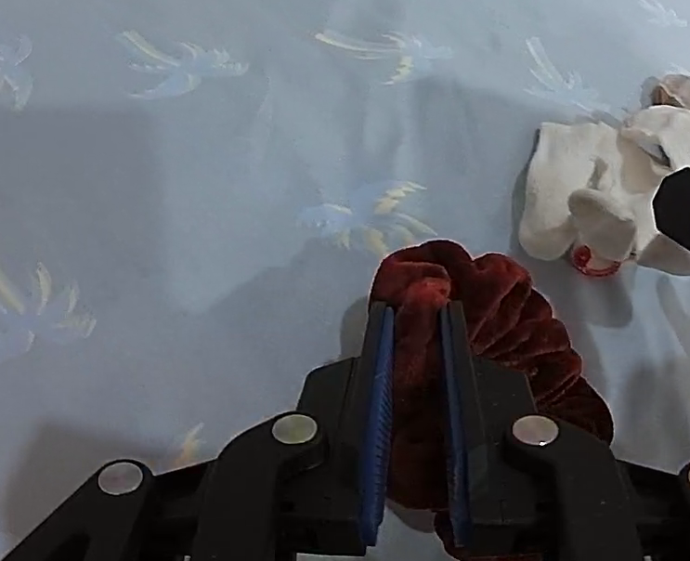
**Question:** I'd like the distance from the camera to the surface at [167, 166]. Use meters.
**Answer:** Approx. 0.182 m.

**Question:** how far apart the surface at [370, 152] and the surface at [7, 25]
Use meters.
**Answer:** Approx. 0.166 m.

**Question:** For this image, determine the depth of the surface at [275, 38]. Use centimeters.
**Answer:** Approx. 21.6 cm.

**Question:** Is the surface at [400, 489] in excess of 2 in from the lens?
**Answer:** Yes.

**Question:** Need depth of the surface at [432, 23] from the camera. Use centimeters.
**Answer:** Approx. 23.7 cm.

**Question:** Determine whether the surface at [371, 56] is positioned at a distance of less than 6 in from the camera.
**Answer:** No.

